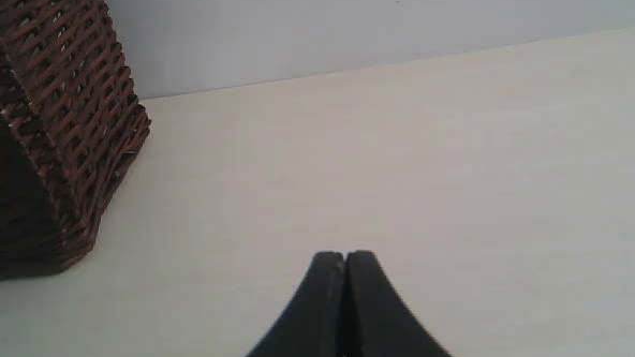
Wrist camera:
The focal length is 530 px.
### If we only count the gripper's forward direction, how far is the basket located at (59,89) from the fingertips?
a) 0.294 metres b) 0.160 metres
a

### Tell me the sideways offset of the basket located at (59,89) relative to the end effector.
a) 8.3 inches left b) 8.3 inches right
a

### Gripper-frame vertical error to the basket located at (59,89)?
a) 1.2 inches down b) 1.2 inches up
a

